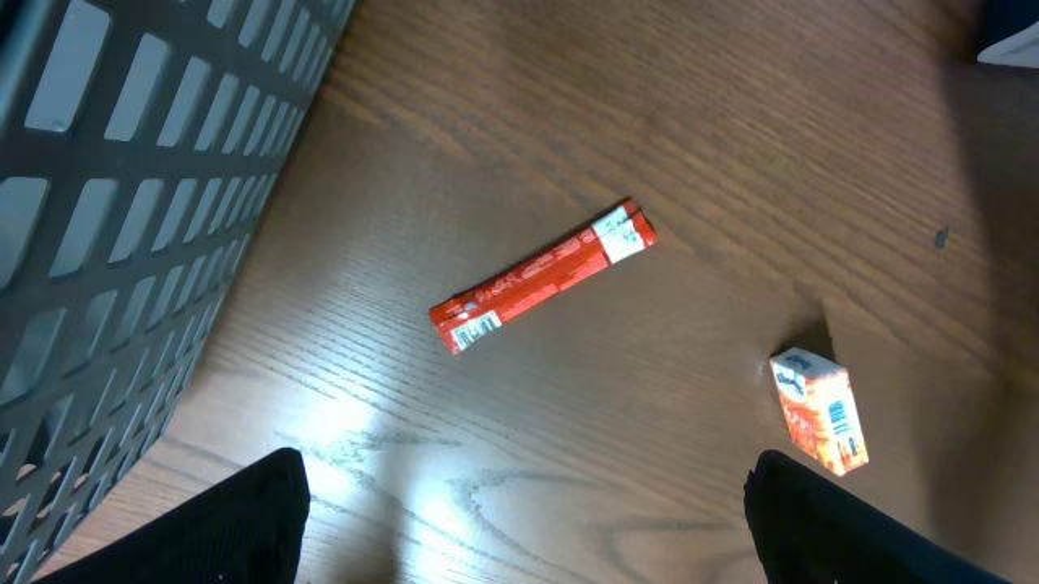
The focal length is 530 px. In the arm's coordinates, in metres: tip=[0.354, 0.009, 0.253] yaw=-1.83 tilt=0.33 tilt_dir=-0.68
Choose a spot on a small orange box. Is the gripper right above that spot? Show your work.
Small orange box: at (820, 412)
Going straight down, the gripper lands at: (466, 282)
Gap right in the picture ≈ 0.229 m
Gap up in the picture ≈ -0.080 m
Picture right, in the arm's axes = (cos(yaw), sin(yaw)) = (cos(-1.83), sin(-1.83)) = (-0.256, -0.967)
Picture up, in the arm's axes = (-sin(yaw), cos(yaw)) = (0.967, -0.256)
Move = gap right · picture right + gap up · picture up = 0.229 · (-0.256, -0.967) + (-0.080) · (0.967, -0.256) = (-0.136, -0.201) m
Goal = tip + move = (0.354, 0.009) + (-0.136, -0.201) = (0.218, -0.192) m
Length of the move = √((-0.136)² + (-0.201)²) = 0.243 m
Lined up (within 0.02 m)? 0.243 ≥ 0.02, so no
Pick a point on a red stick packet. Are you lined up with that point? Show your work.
Red stick packet: at (619, 234)
Going straight down, the gripper lands at: (466, 282)
Gap right in the picture ≈ 0.101 m
Gap up in the picture ≈ 0.033 m
Picture right, in the arm's axes = (cos(yaw), sin(yaw)) = (cos(-1.83), sin(-1.83)) = (-0.256, -0.967)
Picture up, in the arm's axes = (-sin(yaw), cos(yaw)) = (0.967, -0.256)
Move = gap right · picture right + gap up · picture up = 0.101 · (-0.256, -0.967) + 0.033 · (0.967, -0.256) = (0.006, -0.106) m
Goal = tip + move = (0.354, 0.009) + (0.006, -0.106) = (0.360, -0.097) m
Length of the move = √(0.006² + (-0.106)²) = 0.106 m
Lined up (within 0.02 m)? 0.106 ≥ 0.02, so no
